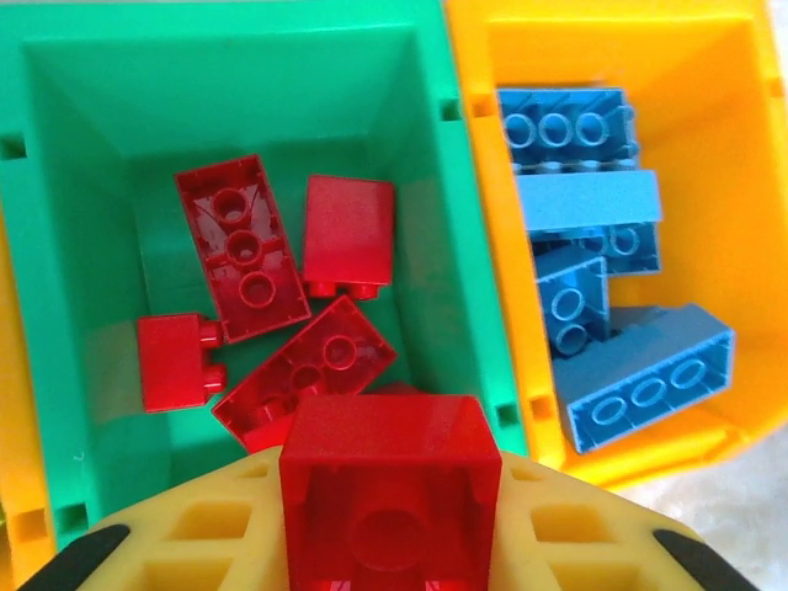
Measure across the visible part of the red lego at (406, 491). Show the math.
Physical span ≈ 3.0 cm
Endpoints: (282, 491), (498, 491)
Apparent span = 498 − 282 = 216 px
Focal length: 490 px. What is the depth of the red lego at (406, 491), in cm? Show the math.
Distance from the camera = focal length × physical span / apparent span = 490 × 3.0 / 216 = 6.8 cm
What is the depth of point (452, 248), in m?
0.139
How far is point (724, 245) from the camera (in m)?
0.187
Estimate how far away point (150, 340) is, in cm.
15.9
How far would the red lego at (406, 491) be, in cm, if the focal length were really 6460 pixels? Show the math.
Distance from the camera = focal length × physical span / apparent span = 6460 × 3.0 / 216 = 89.7 cm
